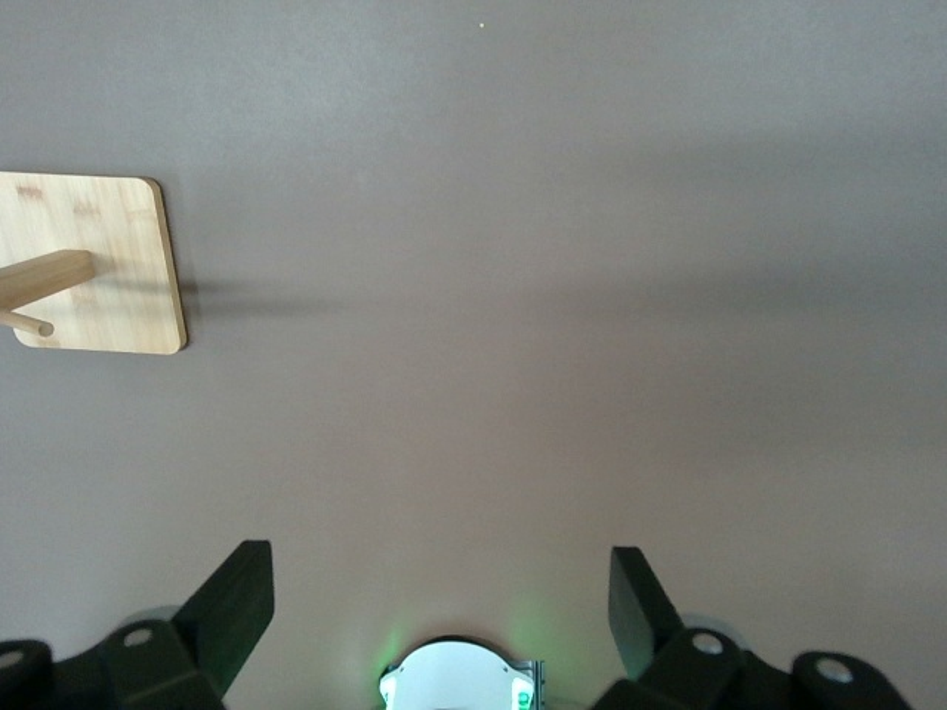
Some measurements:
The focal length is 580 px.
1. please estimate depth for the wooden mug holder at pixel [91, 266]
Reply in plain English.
Relative to the camera, the wooden mug holder at pixel [91, 266] sits at a depth of 0.502 m.
